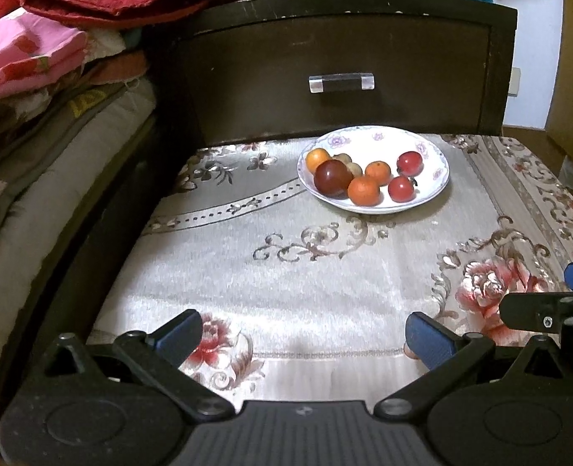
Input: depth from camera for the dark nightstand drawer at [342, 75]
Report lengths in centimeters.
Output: 38.7 centimeters.
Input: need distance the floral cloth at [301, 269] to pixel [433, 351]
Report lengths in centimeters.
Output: That's roughly 19.1 centimeters.
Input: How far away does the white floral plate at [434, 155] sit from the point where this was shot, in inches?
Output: I'd say 13.8 inches.
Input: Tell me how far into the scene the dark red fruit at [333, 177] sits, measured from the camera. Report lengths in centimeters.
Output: Somewhere near 32.3 centimeters.
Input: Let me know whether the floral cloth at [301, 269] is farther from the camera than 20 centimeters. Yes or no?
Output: Yes
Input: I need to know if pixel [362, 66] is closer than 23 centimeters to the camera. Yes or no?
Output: No
